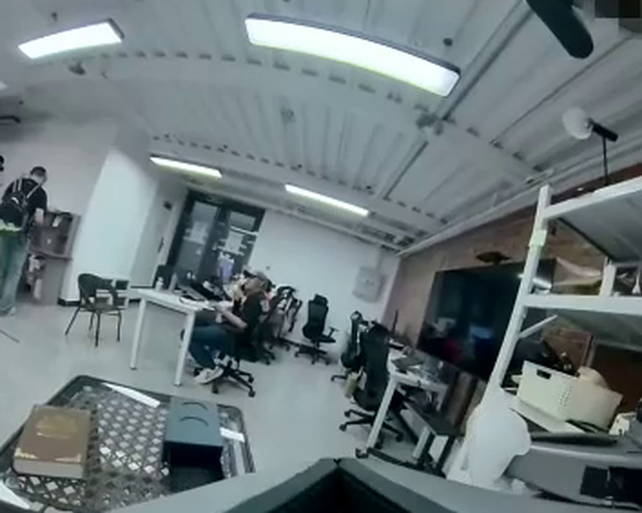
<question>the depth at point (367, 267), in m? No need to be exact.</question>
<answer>It's roughly 4.75 metres from the lens.</answer>
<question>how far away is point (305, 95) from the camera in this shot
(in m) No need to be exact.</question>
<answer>Point (305, 95) sits about 2.28 metres away.</answer>
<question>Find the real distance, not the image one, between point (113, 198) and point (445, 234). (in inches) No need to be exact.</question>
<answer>Roughly 195 inches in a straight line.</answer>
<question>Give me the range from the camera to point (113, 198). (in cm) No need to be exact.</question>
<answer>The camera is 381 centimetres from point (113, 198).</answer>
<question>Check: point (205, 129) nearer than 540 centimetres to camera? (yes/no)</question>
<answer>yes</answer>
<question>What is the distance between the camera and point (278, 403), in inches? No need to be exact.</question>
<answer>The depth is 97 inches.</answer>
